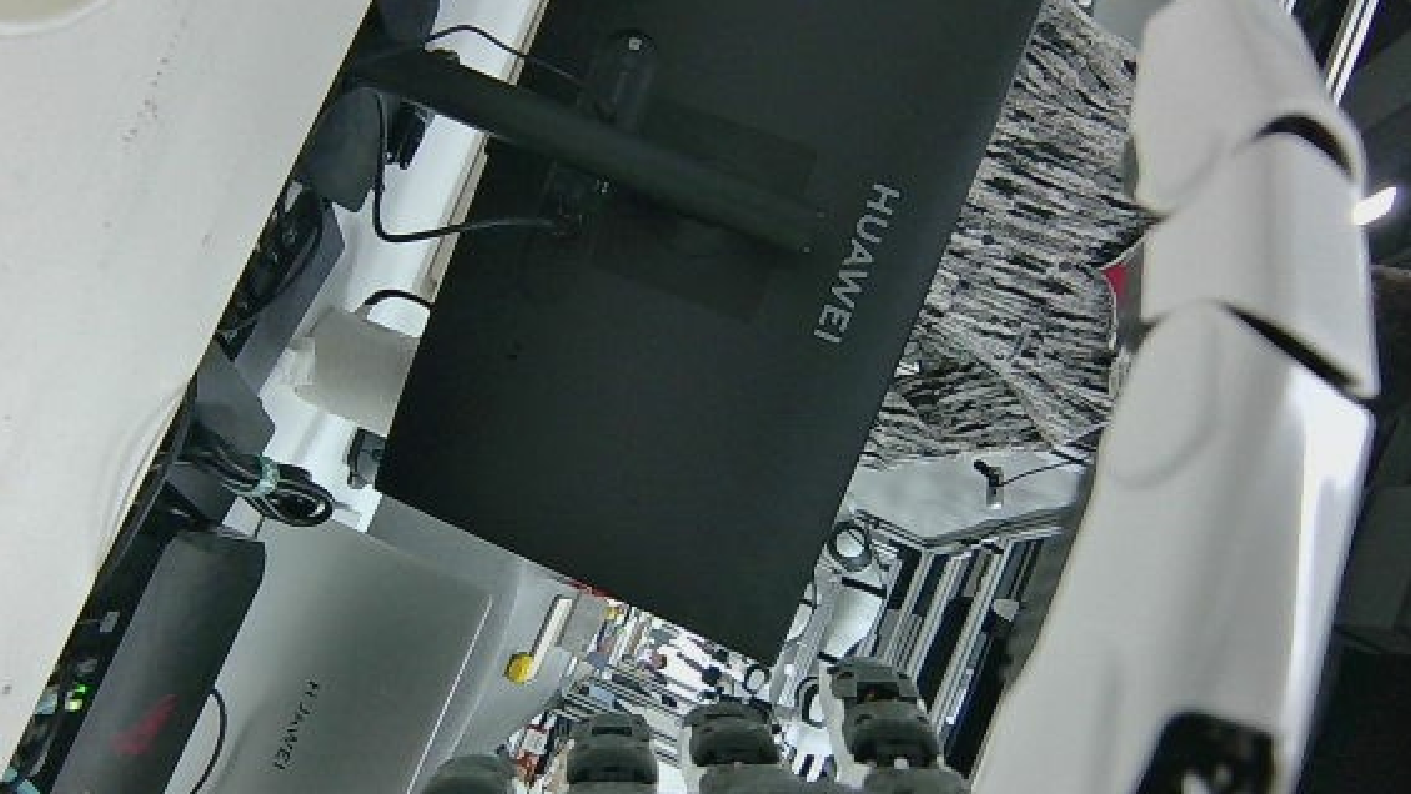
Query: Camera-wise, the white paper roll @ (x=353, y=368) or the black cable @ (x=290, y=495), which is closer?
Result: black cable
